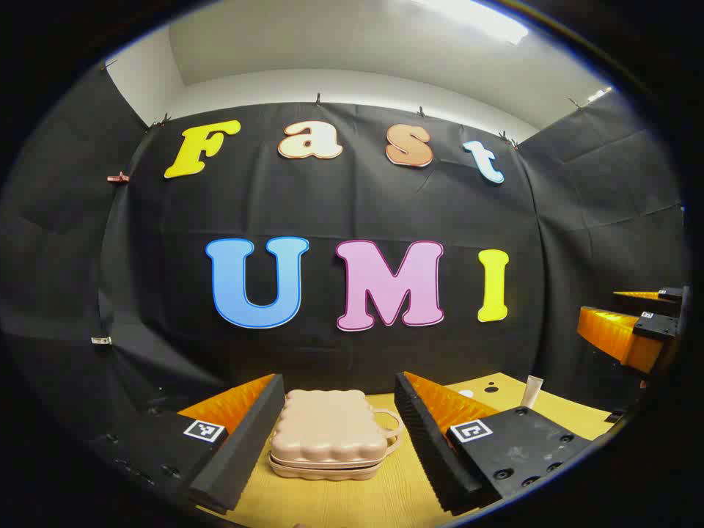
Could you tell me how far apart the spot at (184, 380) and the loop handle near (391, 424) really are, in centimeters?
about 77.5 cm

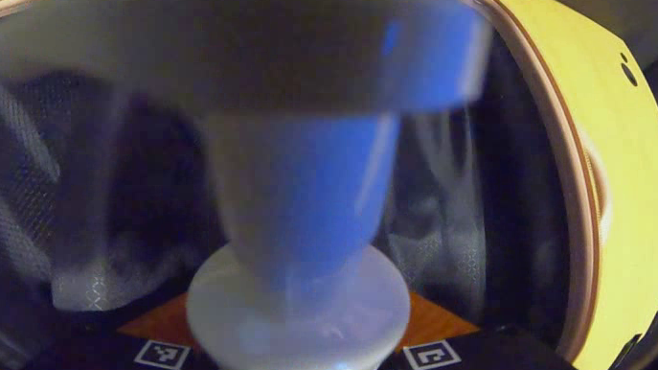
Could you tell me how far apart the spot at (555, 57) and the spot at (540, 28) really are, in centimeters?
about 5.5 cm

